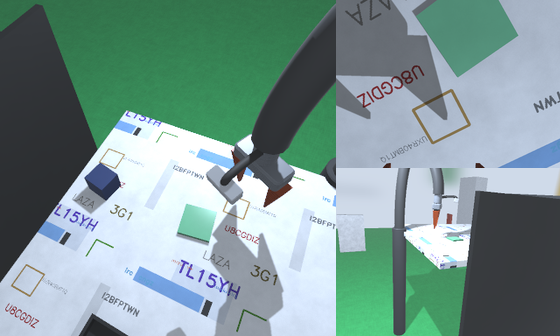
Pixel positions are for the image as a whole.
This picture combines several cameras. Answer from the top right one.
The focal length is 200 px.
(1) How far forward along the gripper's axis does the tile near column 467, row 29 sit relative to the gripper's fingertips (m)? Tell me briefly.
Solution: 0.041 metres more.
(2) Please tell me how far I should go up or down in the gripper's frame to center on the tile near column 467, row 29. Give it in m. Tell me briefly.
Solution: Jog 0.120 metres up.
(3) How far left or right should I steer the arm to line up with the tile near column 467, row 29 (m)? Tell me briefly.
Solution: 0.034 metres right.
